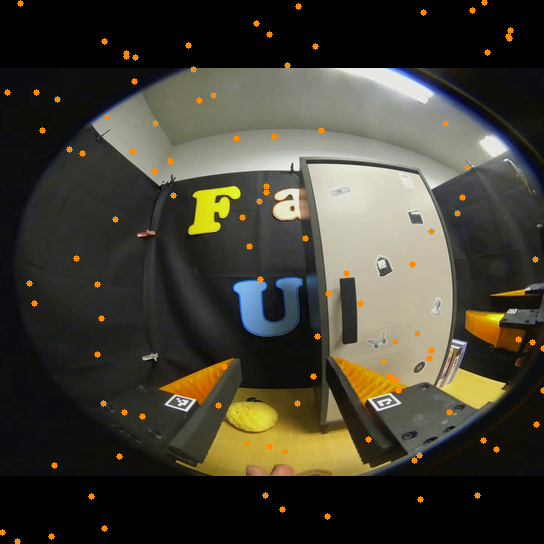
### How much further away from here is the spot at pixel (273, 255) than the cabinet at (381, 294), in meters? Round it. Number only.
0.52

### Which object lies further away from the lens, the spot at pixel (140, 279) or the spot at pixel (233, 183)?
spot at pixel (233, 183)

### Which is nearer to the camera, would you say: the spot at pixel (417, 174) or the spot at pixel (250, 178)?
spot at pixel (417, 174)

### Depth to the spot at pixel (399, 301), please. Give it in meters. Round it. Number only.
0.33

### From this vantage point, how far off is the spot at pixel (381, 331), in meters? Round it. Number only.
0.33

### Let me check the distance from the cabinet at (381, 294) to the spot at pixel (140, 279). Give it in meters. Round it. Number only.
0.99

